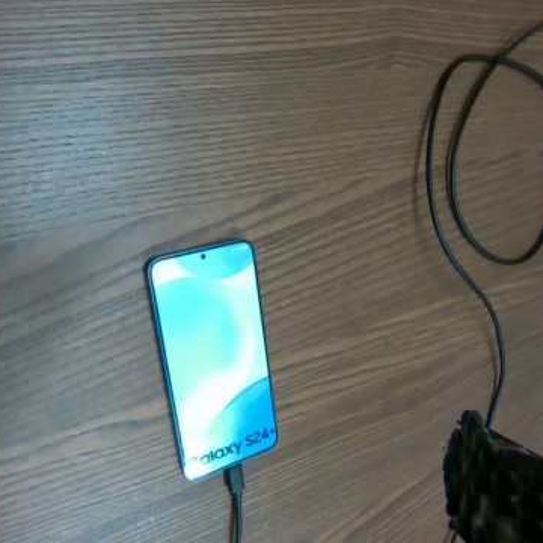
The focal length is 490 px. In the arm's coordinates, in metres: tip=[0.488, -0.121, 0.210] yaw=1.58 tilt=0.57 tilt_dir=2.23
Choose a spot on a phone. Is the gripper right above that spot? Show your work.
Phone: at (202, 279)
Where the gripper would land: (52, 289)
Error right in the image: about 0.091 m
Error up in the image: about 0.002 m
Image right, in the arm's axes = (cos(yaw), sin(yaw)) = (cos(1.58), sin(1.58)) = (-0.009, 1.000)
Image up, in the arm's axes = (-sin(yaw), cos(yaw)) = (-1.000, -0.009)
Move = error right * image right + error up * image up = 0.091 * (-0.009, 1.000) + 0.002 * (-1.000, -0.009) = (-0.003, 0.091) m
Goal = tip + move = (0.488, -0.121) + (-0.003, 0.091) = (0.485, -0.030) m
Length of the move = sqrt((-0.003)^2 + 0.091^2) = 0.091 m
Lined up (within 0.02 m)? 0.091 >= 0.02, so no
